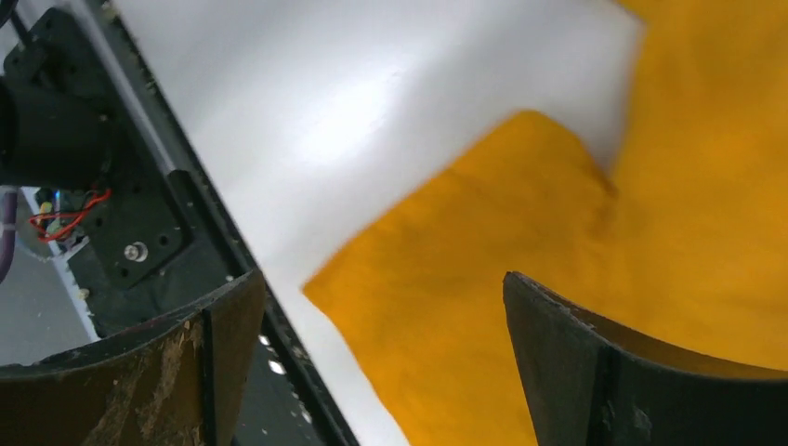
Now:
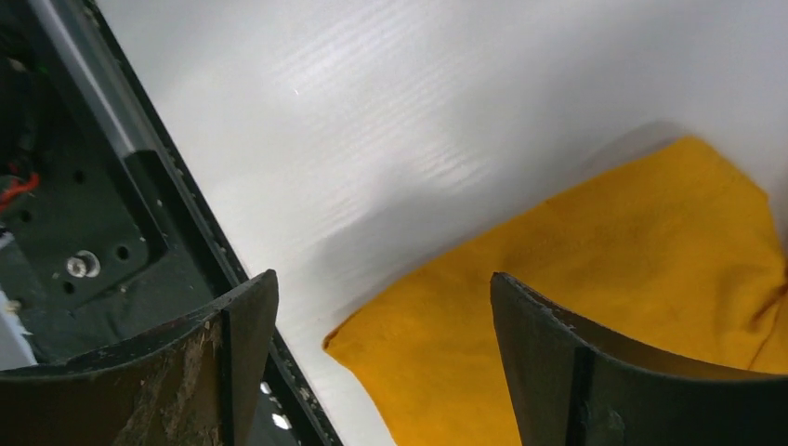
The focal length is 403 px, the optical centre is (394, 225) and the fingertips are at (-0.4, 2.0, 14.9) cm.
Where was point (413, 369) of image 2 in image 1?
[370, 307]
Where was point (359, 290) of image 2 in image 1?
[326, 248]
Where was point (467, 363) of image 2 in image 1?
[410, 298]
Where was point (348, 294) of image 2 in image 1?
[319, 252]
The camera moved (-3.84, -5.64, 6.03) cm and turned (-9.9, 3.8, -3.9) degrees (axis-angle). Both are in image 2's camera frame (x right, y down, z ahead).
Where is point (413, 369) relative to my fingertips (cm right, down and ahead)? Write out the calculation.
Match in image 1: (370, 307)
Lens distortion: small
With the camera's turn undone = (370, 307) rotated by (9.9, -3.8, 3.9) degrees = (341, 234)
Parallax in y = 234 - 369 = -135 px
Pixels from centre = 234 - 225 = 9 px
Depth = (focal length · move down - pixels from centre · move ahead) / parallax = (403 · (-5.64) - 9 · 6.03) / (-135) = (-2272.92 - 54.27) / (-135) = -2327.19 / (-135) = 17.2 cm
Right of the camera = (x - centre x) · depth / focal length = (413 - 394) · 17.2 / 403 = 0.8 cm
Down from the camera = (y - centre y) · depth / focal length = (369 - 225) · 17.2 / 403 = 6.1 cm
Offset = (right, down, depth) - fingertips = (0.8, 6.1, 17.2) - (-0.4, 2.0, 14.9) = (1.2, 4.1, 2.3) cm
Between the fingers? no
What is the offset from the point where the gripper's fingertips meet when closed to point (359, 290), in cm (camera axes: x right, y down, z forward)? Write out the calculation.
Match in image 1: (326, 248)
Lens distortion: small
With the camera's turn undone = (326, 248) rotated by (9.9, -3.8, 3.9) degrees = (299, 172)
Parallax in y = 172 - 290 = -118 px
Pixels from centre = 172 - 225 = -53 px
Depth = (focal length · move down - pixels from centre · move ahead) / parallax = (403 · (-5.64) - (-53) · 6.03) / (-118) = (-2272.92 - (-319.59)) / (-118) = -1953.33 / (-118) = 16.6 cm
Right of the camera = (x - centre x) · depth / focal length = (359 - 394) · 16.6 / 403 = -1.4 cm
Down from the camera = (y - centre y) · depth / focal length = (290 - 225) · 16.6 / 403 = 2.7 cm
Offset = (right, down, depth) - fingertips = (-1.4, 2.7, 16.6) - (-0.4, 2.0, 14.9) = (-1.0, 0.7, 1.7) cm
Between the fingers? maybe
